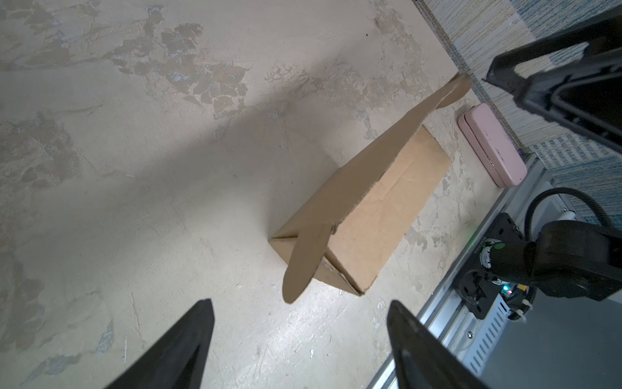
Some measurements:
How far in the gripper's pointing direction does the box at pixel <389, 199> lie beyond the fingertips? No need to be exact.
approximately 8 cm
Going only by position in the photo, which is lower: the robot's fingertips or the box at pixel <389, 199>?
the robot's fingertips
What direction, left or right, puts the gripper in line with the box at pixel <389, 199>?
right
